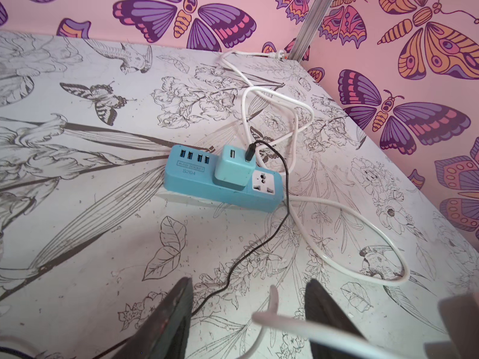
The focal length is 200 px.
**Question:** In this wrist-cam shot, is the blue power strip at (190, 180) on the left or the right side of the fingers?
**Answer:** Left

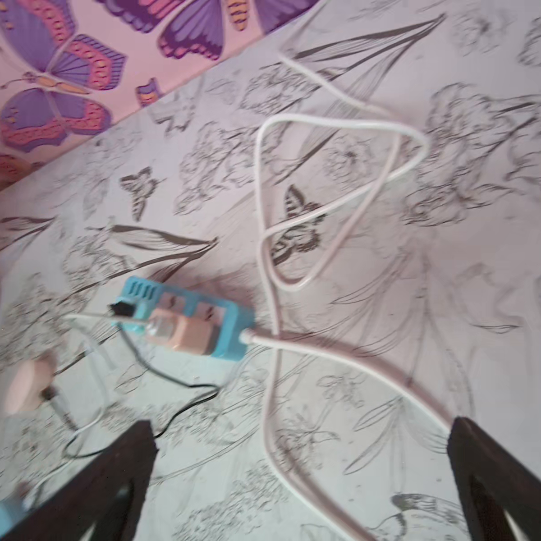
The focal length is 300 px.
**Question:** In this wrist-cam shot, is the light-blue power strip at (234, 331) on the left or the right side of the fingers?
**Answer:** Left

